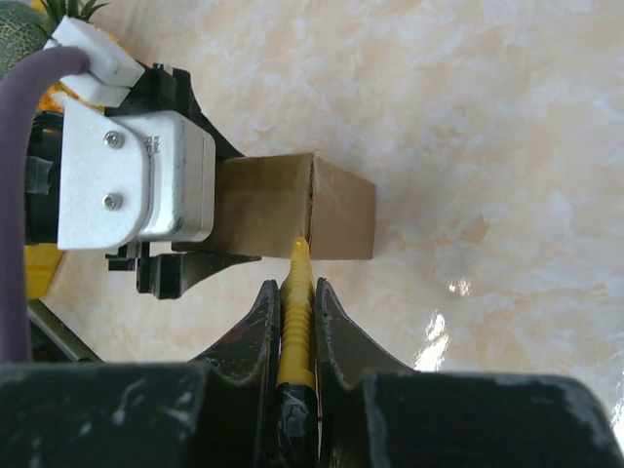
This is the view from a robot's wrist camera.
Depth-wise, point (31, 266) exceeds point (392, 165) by 184 millimetres.
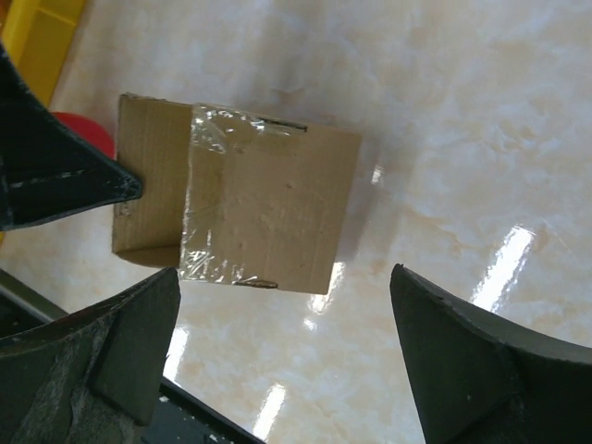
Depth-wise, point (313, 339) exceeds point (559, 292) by 63 millimetres.
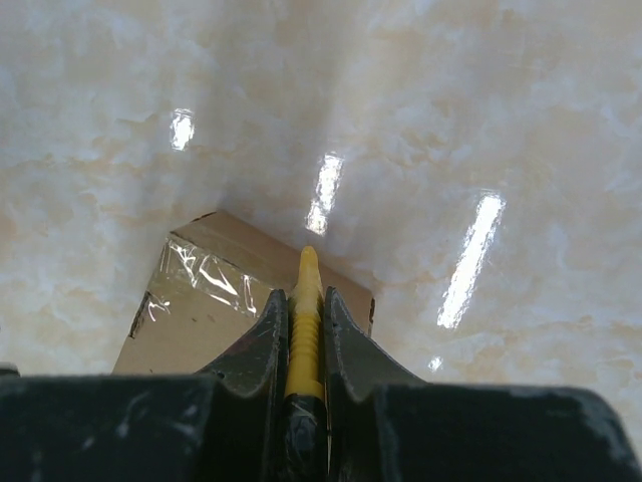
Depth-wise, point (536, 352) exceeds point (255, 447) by 184 millimetres.
